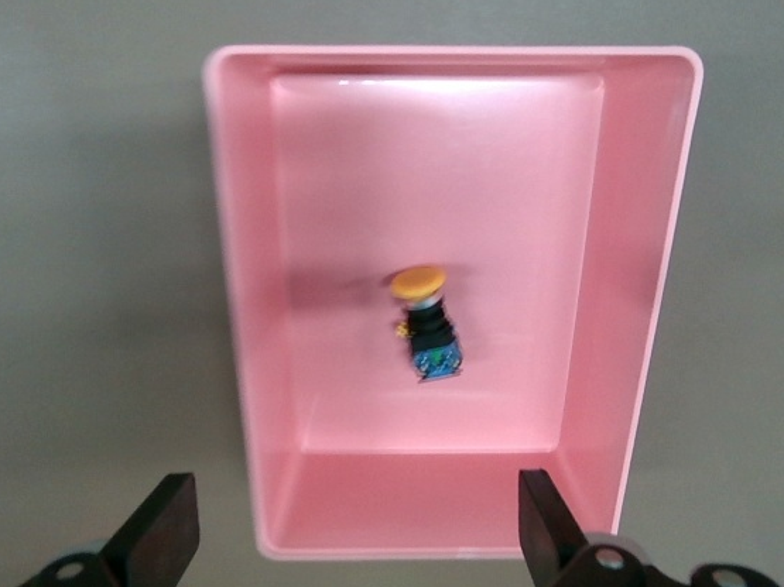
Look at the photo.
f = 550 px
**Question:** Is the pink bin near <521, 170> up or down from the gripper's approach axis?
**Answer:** The gripper should go up.

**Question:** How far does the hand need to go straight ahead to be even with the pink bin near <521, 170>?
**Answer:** 22.9 centimeters ahead.

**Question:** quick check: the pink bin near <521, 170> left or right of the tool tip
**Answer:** For the pink bin near <521, 170>, it's right.

